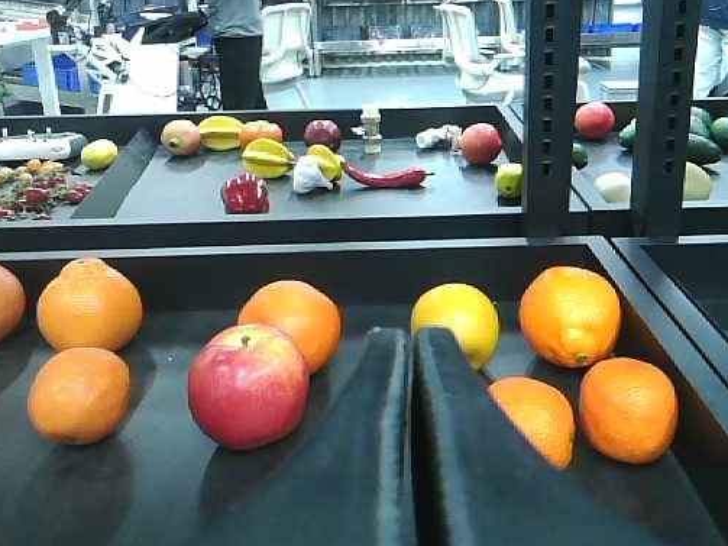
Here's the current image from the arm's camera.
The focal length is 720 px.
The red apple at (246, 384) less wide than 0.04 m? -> No
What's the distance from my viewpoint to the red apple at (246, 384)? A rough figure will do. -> It's 55 cm away.
